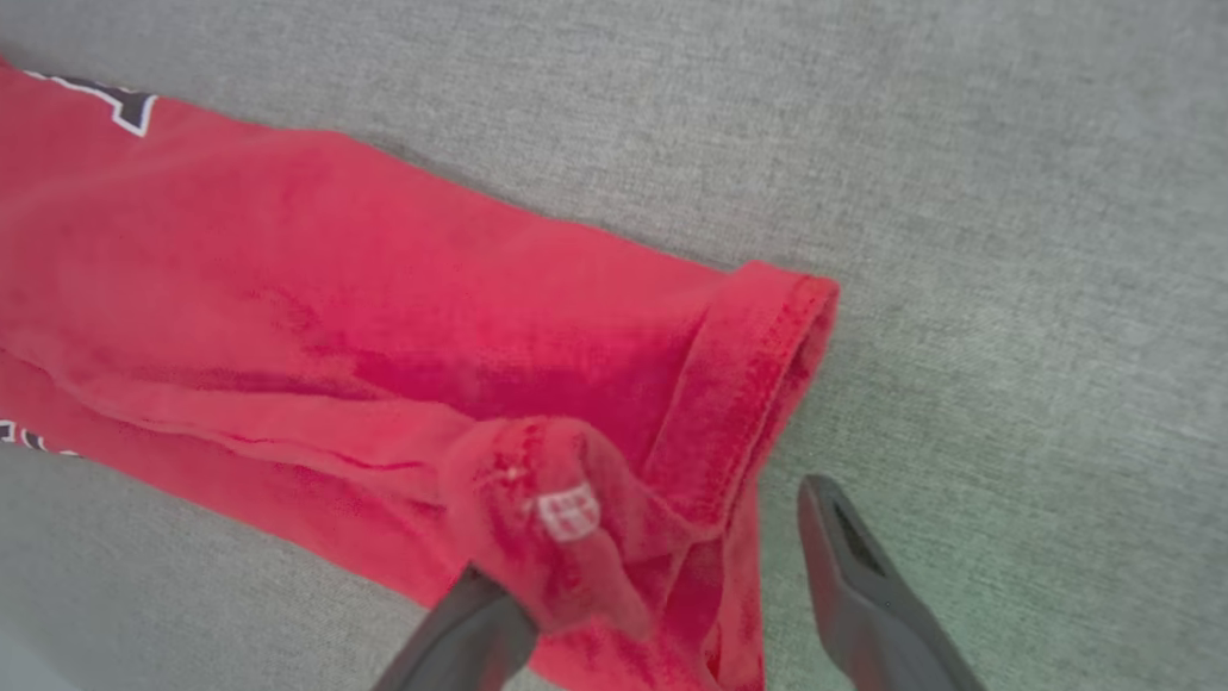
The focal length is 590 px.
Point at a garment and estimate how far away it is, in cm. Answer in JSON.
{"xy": [447, 385], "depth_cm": 13.2}
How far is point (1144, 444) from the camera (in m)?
0.114
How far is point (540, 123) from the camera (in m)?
0.148
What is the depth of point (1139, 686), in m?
0.112
